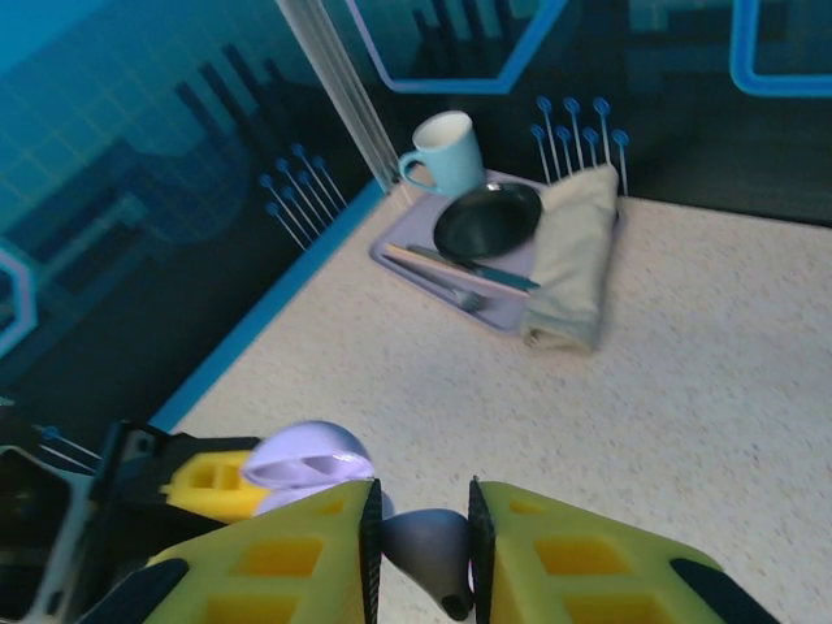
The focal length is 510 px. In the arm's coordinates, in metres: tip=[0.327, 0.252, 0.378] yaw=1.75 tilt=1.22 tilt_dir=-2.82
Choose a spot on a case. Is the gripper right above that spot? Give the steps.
Case: at (310, 458)
Where the gripper would land: (425, 506)
Offset right in the picture ~ -0.057 m
Offset up in the picture ~ 0.040 m
Picture right, in the arm's axes = (cos(yaw), sin(yaw)) = (cos(1.75), sin(1.75)) = (-0.178, 0.984)
Picture up, in the arm's axes = (-sin(yaw), cos(yaw)) = (-0.984, -0.178)
Move = offset right * picture right + offset up * picture up = -0.057 * (-0.178, 0.984) + 0.040 * (-0.984, -0.178) = (-0.029, -0.063) m
Target = tip + move = (0.327, 0.252) + (-0.029, -0.063) = (0.298, 0.189) m
Length of the move = sqrt((-0.029)**2 + (-0.063)**2) = 0.069 m
Lined up (within 0.02 m)? 0.069 >= 0.02, so no
